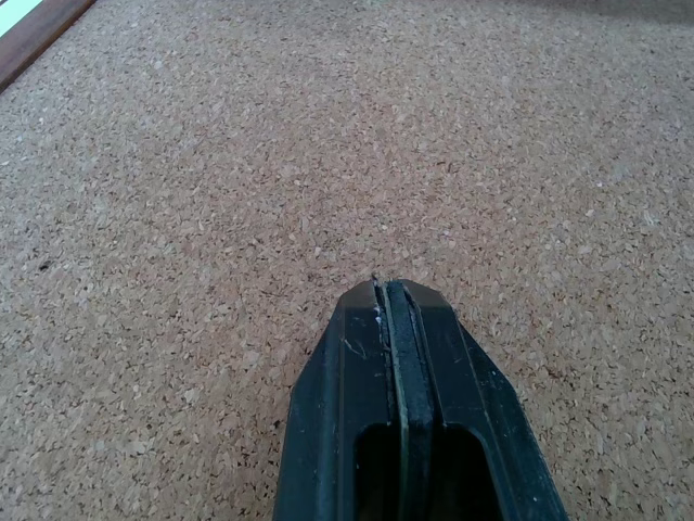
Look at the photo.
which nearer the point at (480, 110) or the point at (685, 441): the point at (685, 441)
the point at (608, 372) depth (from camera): 9.8 cm
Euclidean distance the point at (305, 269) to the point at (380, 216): 2.7 cm
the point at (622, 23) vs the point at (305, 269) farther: the point at (622, 23)
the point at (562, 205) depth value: 12.3 cm
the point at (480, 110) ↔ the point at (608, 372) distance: 9.1 cm
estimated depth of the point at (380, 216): 12.1 cm
